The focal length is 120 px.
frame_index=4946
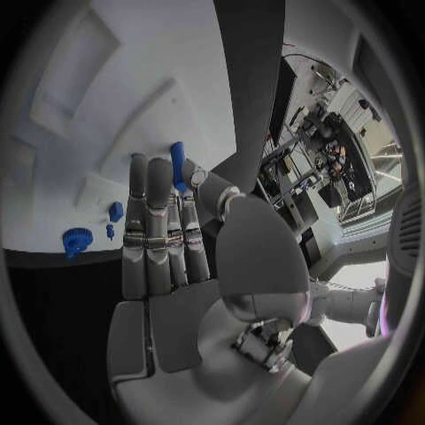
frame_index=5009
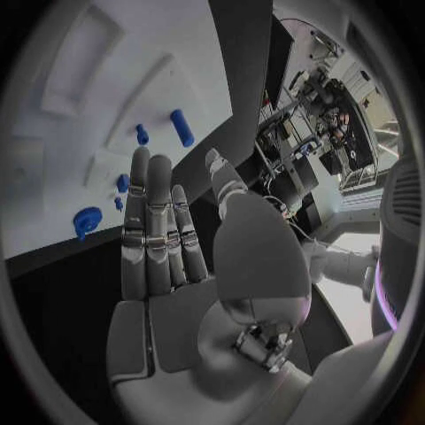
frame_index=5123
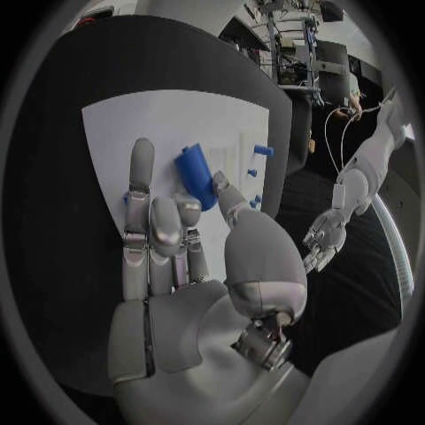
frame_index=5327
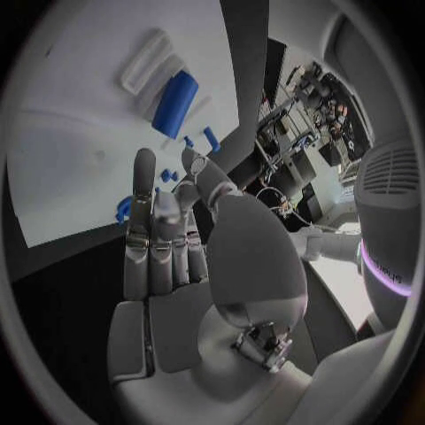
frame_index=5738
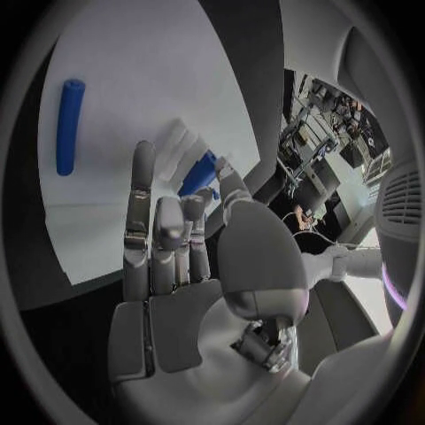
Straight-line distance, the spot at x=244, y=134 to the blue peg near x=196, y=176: 10.4 cm.
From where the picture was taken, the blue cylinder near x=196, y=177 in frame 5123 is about 12.3 cm away.
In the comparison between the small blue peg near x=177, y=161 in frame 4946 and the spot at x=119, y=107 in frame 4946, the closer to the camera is the spot at x=119, y=107 in frame 4946.
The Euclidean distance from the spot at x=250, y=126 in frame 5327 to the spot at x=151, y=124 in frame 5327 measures 33.9 cm.
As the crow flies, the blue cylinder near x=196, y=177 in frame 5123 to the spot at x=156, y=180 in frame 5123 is 4.5 cm.
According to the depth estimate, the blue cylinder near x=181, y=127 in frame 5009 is 13.3 cm from the camera.
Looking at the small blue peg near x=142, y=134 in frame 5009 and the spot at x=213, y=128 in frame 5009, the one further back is the spot at x=213, y=128 in frame 5009.
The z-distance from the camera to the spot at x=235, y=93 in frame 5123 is 16.8 cm.
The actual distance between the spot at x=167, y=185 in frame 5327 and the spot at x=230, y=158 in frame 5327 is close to 31.7 cm.
